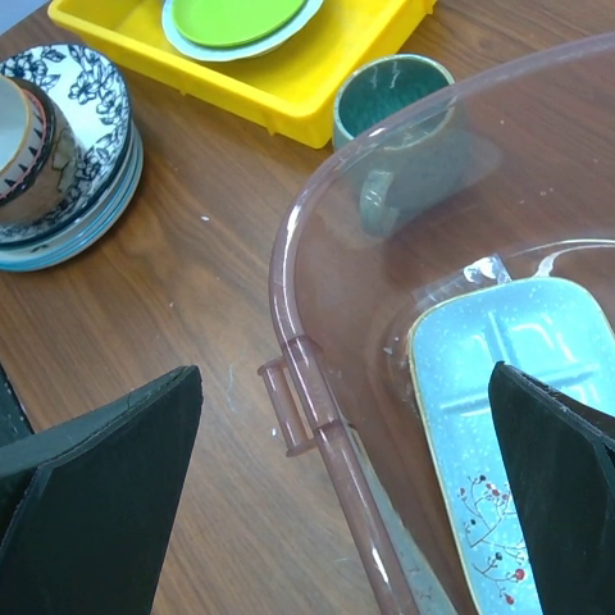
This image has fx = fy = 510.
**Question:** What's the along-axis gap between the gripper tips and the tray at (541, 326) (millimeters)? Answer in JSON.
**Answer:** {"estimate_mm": 141}

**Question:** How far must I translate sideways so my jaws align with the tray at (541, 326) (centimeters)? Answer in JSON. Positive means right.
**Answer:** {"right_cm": 13.8}

